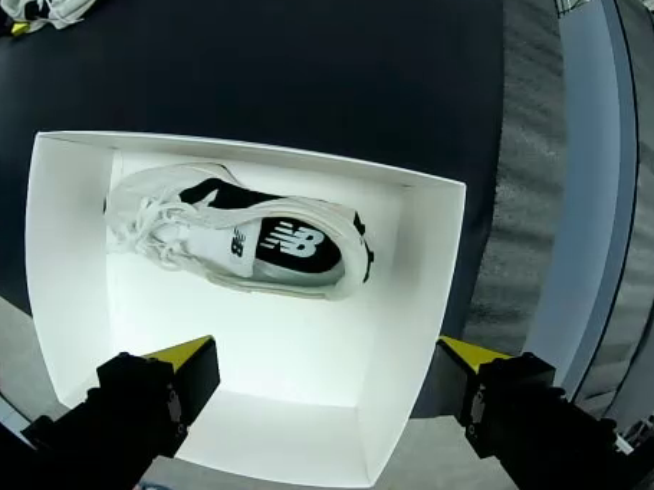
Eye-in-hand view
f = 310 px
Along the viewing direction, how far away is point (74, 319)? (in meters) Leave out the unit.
0.267

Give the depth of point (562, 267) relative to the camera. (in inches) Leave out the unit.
14.2

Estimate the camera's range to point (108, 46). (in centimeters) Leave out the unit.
28.1

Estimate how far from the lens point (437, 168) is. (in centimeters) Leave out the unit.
32.4

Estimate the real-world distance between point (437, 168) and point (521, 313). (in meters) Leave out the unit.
0.244

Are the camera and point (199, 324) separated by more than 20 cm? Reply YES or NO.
YES

